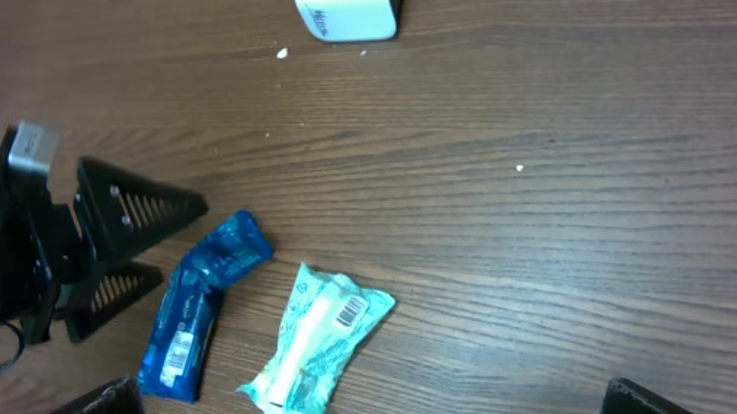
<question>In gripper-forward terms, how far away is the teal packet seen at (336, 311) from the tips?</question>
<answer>The teal packet seen at (336, 311) is 233 millimeters ahead.</answer>
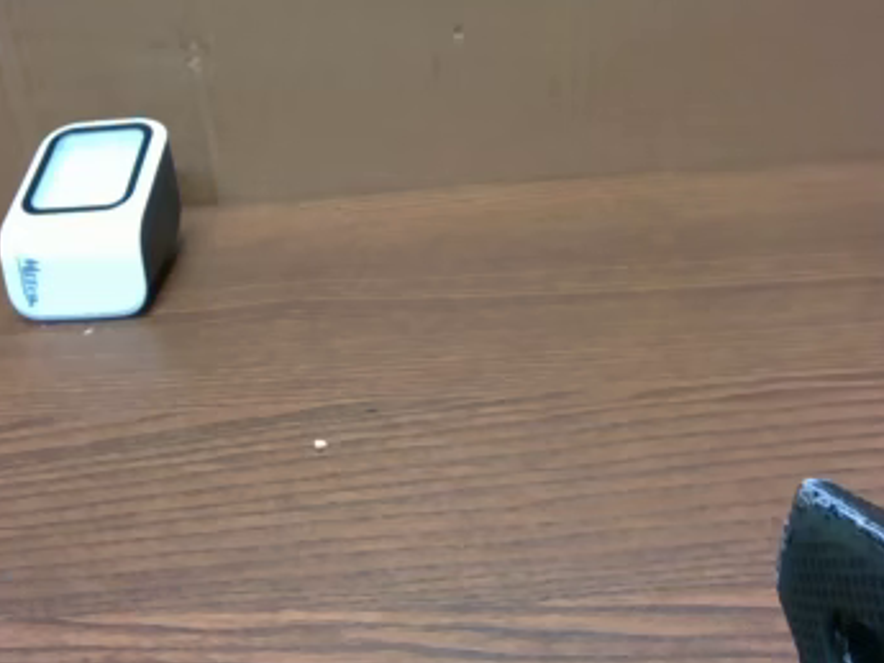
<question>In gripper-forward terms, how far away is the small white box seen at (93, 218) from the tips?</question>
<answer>The small white box seen at (93, 218) is 379 millimeters ahead.</answer>
